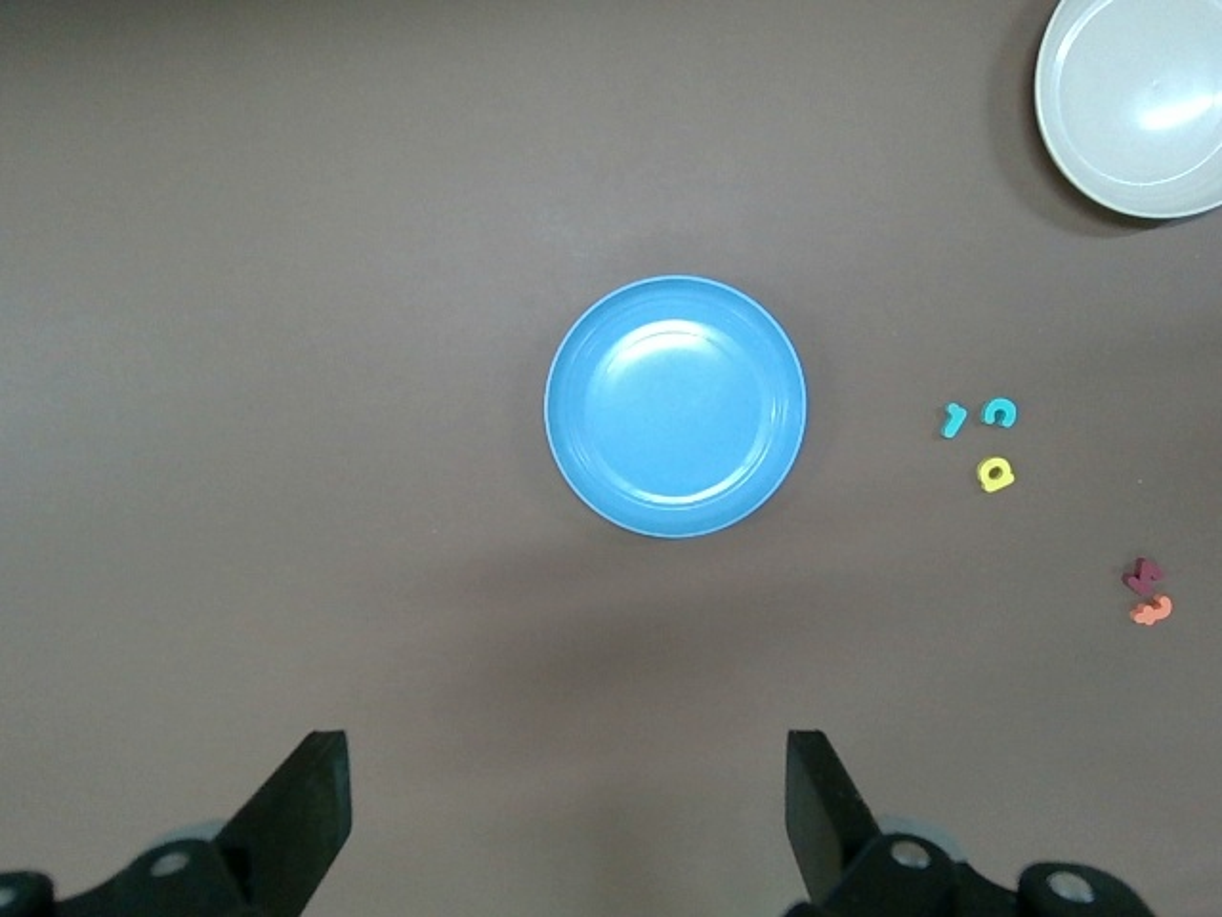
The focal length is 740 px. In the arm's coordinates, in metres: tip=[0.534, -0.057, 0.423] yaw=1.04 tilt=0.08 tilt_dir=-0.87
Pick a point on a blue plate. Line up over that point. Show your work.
Blue plate: pixel (676, 405)
Where the gripper would land: (618, 457)
Error right in the picture ≈ 0.046 m
Error up in the picture ≈ 0.040 m
Picture right, in the arm's axes = (cos(yaw), sin(yaw)) = (cos(1.04), sin(1.04)) = (0.506, 0.862)
Picture up, in the arm's axes = (-sin(yaw), cos(yaw)) = (-0.862, 0.506)
Move = error right * picture right + error up * picture up = 0.046 * (0.506, 0.862) + 0.040 * (-0.862, 0.506) = (-0.011, 0.060) m
Target = tip + move = (0.534, -0.057) + (-0.011, 0.060) = (0.523, 0.003) m
Length of the move = sqrt((-0.011)^2 + 0.060^2) = 0.061 m
Lined up before the move (within 0.02 m)? 0.061 >= 0.02, so no
